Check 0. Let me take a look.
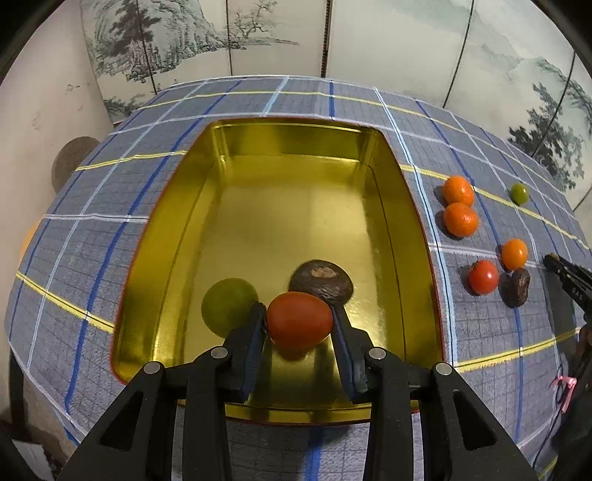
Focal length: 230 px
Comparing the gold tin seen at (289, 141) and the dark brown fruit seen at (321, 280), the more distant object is the gold tin.
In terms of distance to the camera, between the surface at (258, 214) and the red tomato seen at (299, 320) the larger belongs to the surface at (258, 214).
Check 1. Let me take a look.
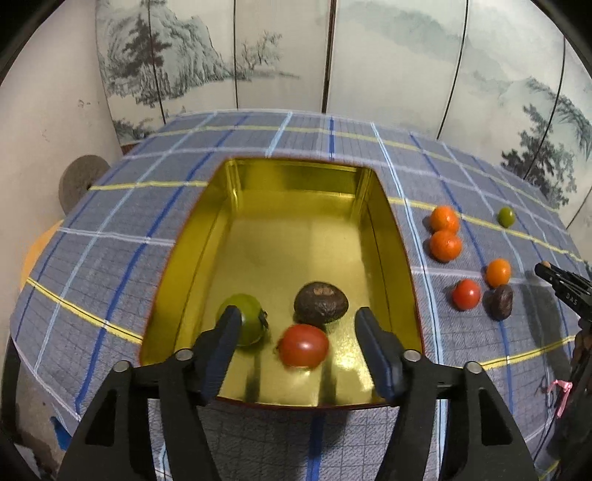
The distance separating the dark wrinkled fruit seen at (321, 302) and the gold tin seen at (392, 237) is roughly 0.09 m.
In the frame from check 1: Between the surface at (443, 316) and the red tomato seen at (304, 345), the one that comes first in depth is the red tomato seen at (304, 345).
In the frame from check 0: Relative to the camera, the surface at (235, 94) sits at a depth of 0.36 m.
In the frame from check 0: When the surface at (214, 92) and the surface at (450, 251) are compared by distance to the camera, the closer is the surface at (450, 251).
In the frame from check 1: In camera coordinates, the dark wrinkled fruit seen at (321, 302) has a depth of 0.16 m.
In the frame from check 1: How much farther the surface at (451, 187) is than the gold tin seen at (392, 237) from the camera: 0.14 m.
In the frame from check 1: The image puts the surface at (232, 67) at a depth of 0.80 m.
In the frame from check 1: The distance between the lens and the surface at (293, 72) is 0.71 m.
